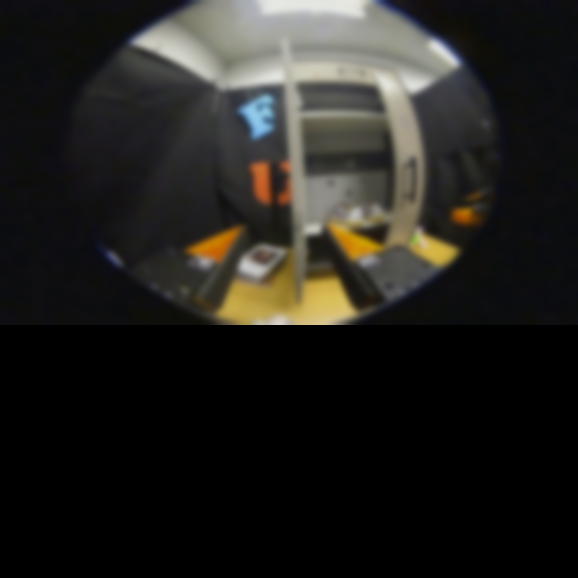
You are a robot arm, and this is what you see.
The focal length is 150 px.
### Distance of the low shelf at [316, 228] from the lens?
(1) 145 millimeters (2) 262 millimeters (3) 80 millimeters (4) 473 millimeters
(4)

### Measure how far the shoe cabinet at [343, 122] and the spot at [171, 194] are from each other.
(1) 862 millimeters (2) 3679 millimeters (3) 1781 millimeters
(1)

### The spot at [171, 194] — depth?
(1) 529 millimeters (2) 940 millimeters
(1)

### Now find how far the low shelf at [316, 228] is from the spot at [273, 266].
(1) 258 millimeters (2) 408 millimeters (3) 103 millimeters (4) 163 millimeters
(1)

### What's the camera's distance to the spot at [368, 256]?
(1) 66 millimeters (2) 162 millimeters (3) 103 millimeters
(1)

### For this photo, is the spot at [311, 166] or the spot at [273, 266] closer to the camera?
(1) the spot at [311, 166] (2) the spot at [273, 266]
(2)

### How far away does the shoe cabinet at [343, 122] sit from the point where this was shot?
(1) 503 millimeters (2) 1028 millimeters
(1)

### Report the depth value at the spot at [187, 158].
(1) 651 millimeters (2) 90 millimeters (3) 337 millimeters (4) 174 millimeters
(1)

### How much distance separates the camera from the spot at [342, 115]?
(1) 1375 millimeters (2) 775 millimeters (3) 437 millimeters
(3)

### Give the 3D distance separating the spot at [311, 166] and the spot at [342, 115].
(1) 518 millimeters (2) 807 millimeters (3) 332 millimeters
(3)

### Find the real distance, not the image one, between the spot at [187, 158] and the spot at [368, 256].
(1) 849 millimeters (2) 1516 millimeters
(1)

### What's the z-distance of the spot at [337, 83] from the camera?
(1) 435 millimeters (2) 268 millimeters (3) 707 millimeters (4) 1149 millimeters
(1)

